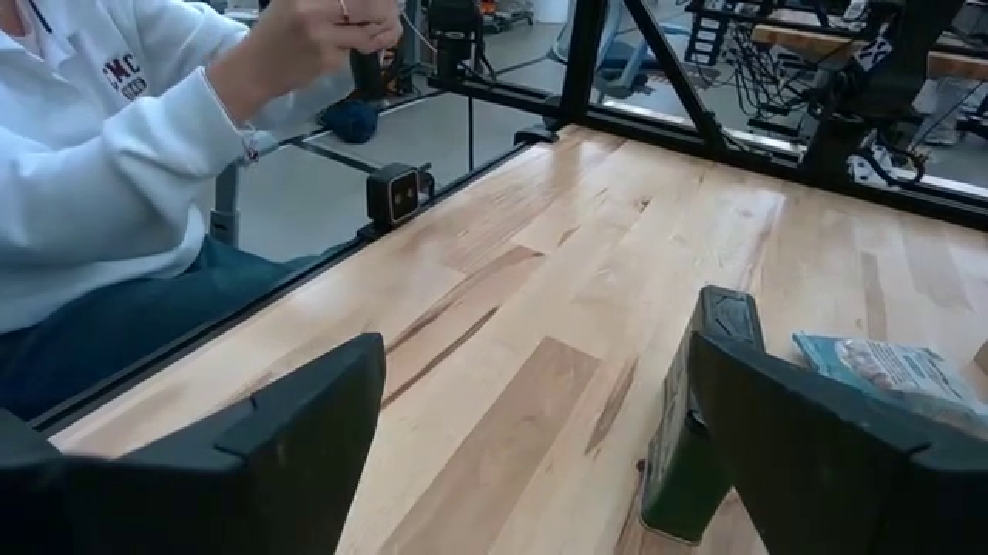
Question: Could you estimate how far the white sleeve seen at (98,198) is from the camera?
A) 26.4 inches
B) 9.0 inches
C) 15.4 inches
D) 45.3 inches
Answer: C) 15.4 inches

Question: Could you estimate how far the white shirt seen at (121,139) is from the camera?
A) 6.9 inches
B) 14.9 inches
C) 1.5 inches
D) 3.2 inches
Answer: B) 14.9 inches

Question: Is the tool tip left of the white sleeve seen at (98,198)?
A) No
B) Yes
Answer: A) No

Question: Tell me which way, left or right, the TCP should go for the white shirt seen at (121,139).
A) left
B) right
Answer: A) left

